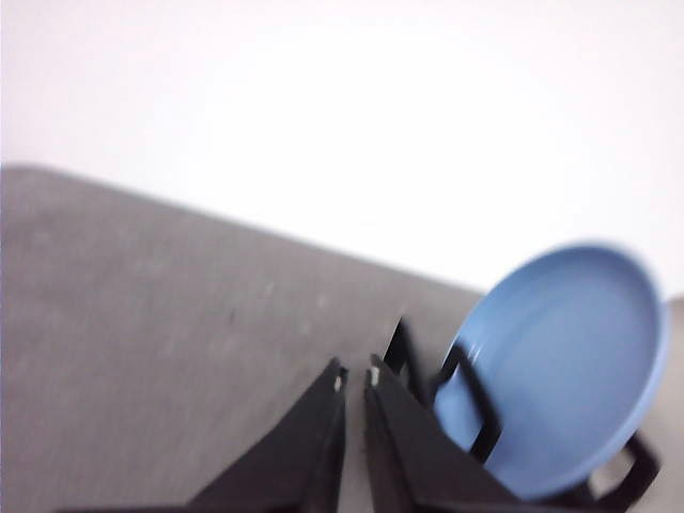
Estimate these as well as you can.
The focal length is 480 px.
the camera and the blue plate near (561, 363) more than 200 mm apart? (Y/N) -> Y.
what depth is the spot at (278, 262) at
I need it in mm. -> 641 mm.
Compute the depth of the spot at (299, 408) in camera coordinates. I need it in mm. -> 98 mm.
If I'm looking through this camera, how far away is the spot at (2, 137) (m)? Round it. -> 0.69 m.
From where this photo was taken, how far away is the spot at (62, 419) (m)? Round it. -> 0.30 m.
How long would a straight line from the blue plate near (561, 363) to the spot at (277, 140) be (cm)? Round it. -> 48 cm.
